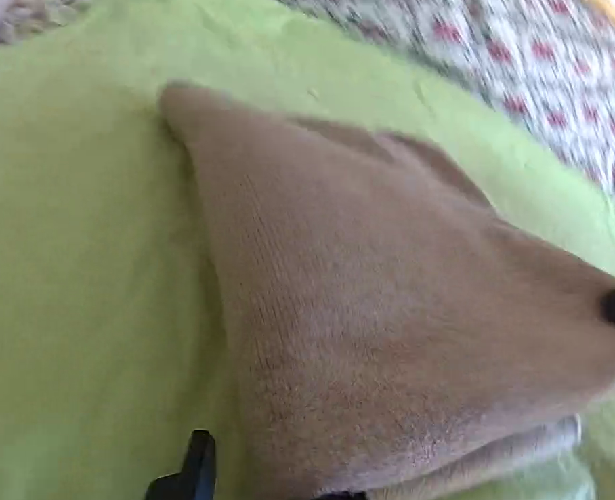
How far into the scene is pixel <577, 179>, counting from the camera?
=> Approximately 0.784 meters
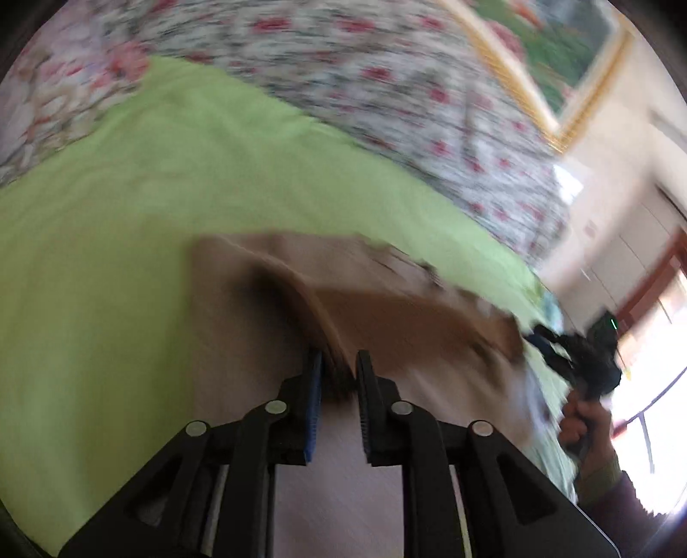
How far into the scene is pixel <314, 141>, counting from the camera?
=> Approximately 0.348 meters
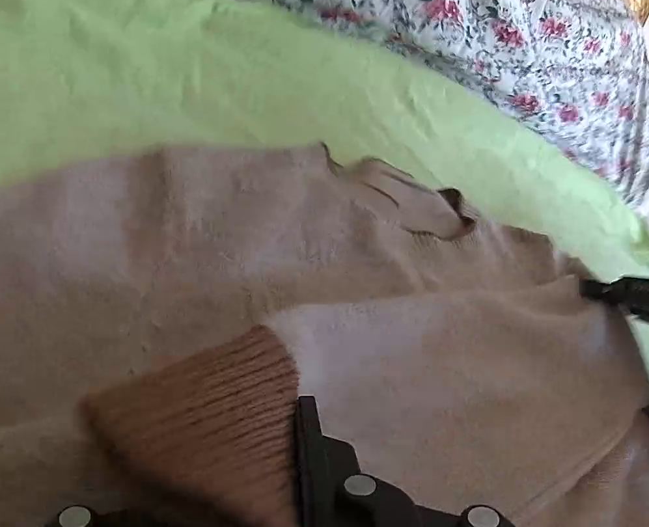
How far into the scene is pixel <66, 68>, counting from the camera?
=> Approximately 0.237 meters
